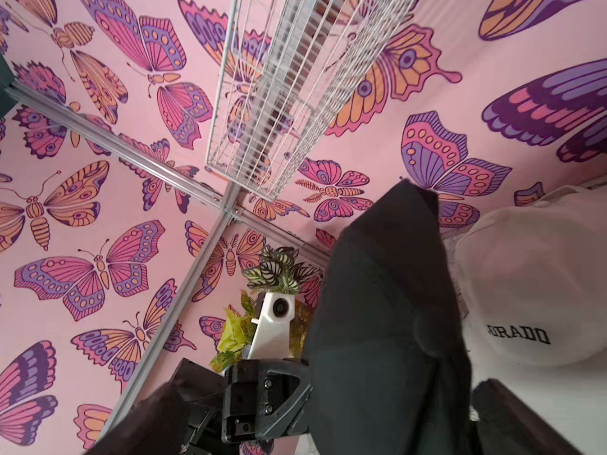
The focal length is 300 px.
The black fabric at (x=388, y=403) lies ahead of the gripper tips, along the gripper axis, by 1.0 in.
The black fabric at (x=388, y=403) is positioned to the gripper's right.
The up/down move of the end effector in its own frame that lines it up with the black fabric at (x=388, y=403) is 1.5 in down.
